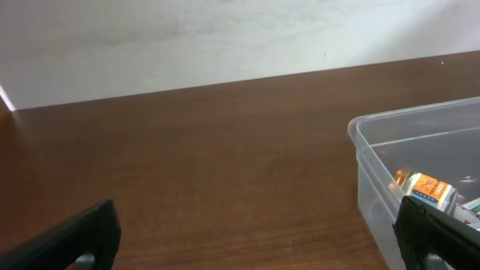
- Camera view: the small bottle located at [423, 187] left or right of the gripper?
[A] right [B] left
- A
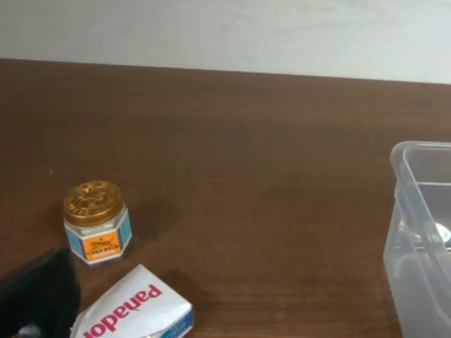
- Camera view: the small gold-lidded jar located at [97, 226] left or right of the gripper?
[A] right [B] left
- B
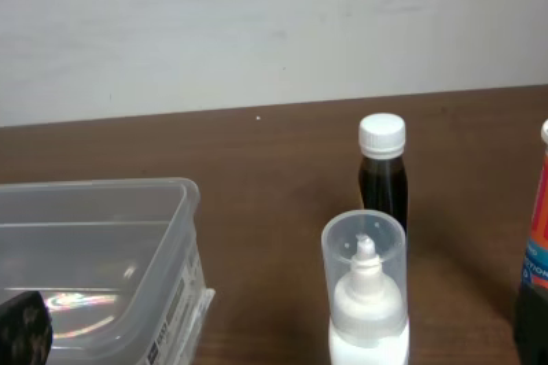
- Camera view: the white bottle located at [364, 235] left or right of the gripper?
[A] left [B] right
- B
